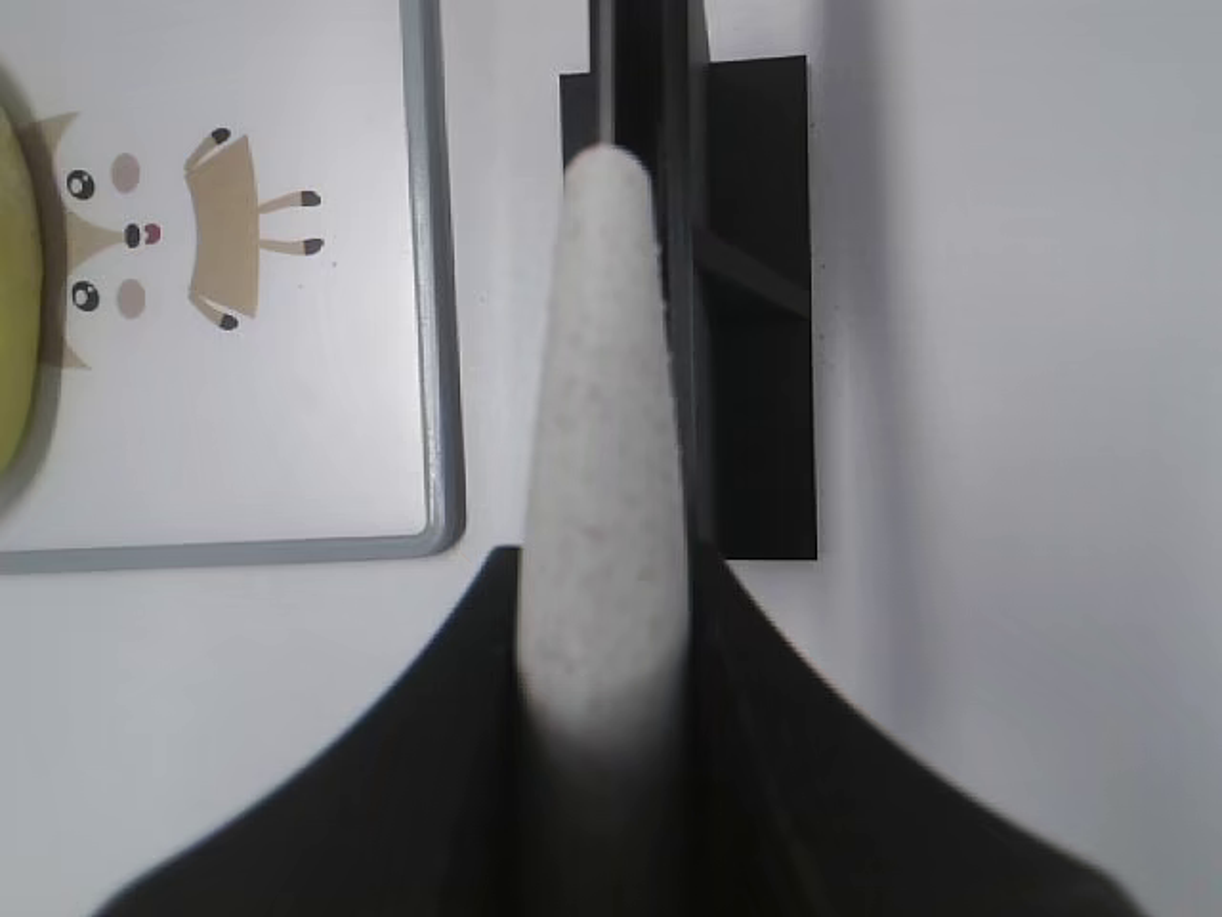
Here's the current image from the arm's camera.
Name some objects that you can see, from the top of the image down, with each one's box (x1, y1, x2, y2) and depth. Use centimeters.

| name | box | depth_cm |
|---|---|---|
| white tray with cartoon | [0, 0, 462, 573] | 31.7 |
| yellow round object | [0, 111, 44, 472] | 31.0 |

